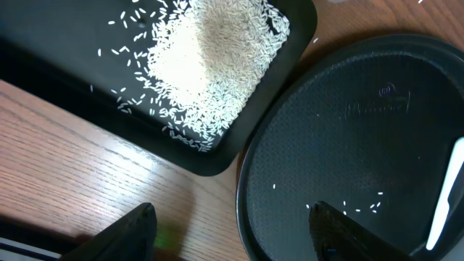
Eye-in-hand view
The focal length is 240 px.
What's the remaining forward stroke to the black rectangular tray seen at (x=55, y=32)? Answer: 15.3 centimeters
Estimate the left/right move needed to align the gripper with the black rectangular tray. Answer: Left 15.8 centimeters
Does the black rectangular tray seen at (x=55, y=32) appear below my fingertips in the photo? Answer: No
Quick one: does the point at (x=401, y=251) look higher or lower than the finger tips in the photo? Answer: Lower
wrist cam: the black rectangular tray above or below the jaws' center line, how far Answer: Up 6.0 centimeters
